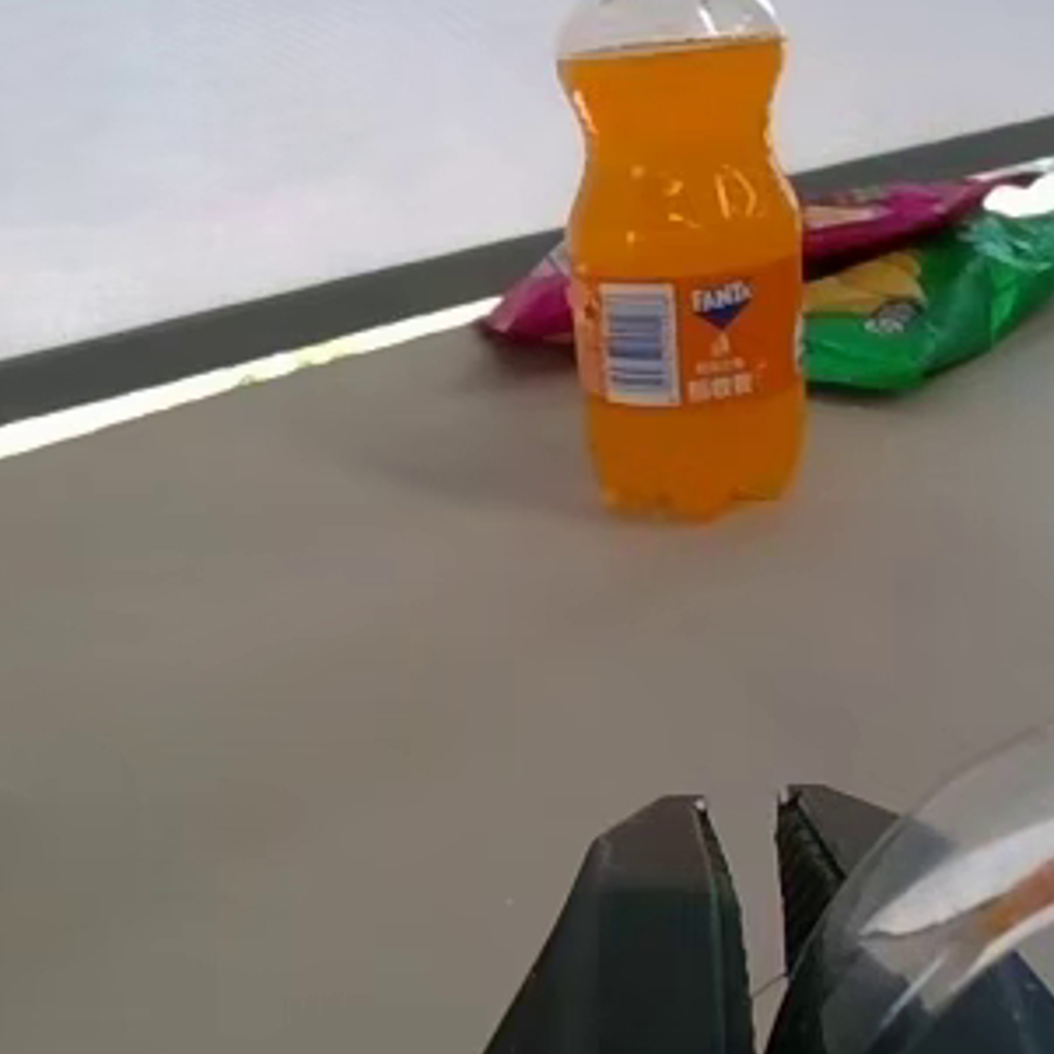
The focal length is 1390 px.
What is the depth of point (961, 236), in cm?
53.3
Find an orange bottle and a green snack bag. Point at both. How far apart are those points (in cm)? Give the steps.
Orange bottle: at (688, 218), depth ~ 36.0 cm
Green snack bag: at (929, 306), depth ~ 49.7 cm
Gap across the image ~ 9.7 cm
Depth gap = 49.7 - 36.0 = 13.7 cm
Straight-line distance = sqrt(gap across the image**2 + depth gap**2) = sqrt(9.7**2 + 13.7**2) = 16.8 cm
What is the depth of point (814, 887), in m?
0.08
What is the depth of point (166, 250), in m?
0.68
